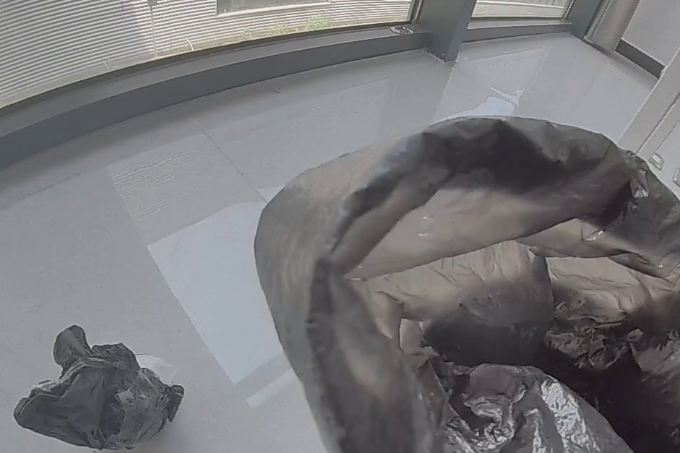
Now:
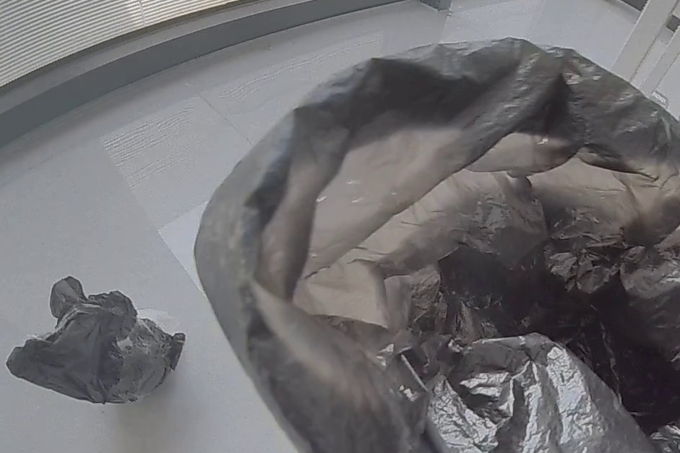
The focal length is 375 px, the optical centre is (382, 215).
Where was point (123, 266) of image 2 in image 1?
[123, 305]
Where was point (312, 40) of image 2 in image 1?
[321, 83]
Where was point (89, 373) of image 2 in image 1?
[91, 424]
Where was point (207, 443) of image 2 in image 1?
out of view
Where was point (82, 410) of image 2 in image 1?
out of view
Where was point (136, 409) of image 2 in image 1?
out of view
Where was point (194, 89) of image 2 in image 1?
[202, 126]
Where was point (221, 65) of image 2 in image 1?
[230, 103]
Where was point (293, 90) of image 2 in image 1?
[296, 135]
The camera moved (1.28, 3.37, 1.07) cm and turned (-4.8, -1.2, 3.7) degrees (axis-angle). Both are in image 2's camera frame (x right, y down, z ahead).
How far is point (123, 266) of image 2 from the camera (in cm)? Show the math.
In image 1: (123, 305)
Lens distortion: too large to triangulate
Depth ~ 37.6 cm
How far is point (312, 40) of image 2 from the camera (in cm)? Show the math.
In image 1: (321, 83)
Lens distortion: too large to triangulate
Depth ~ 76.4 cm
